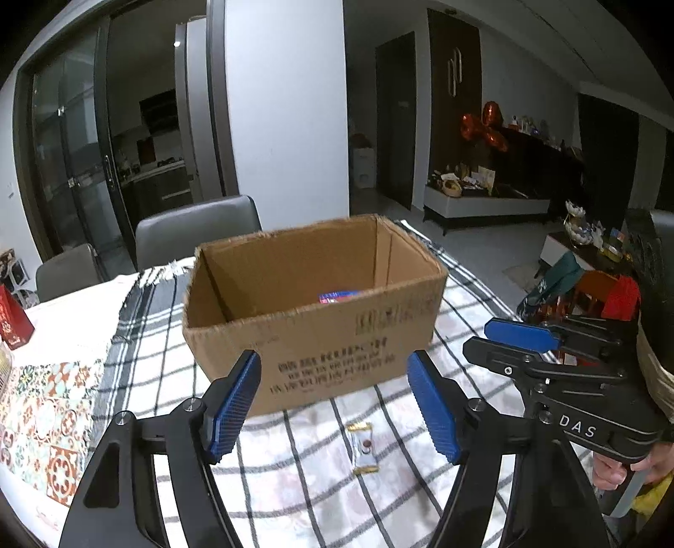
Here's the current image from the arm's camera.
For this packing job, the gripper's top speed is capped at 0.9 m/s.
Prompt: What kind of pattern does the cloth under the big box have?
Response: It has dark crisscrossing lines that form a checked pattern on white.

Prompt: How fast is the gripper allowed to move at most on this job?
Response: It may move at up to 0.9 m/s.

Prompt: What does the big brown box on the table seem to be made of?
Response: Corrugated cardboard

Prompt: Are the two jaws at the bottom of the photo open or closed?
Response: They are open, with a wide gap between them.

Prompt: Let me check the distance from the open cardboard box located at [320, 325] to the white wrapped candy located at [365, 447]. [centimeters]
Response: 14.0 cm

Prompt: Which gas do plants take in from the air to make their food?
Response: Carbon dioxide

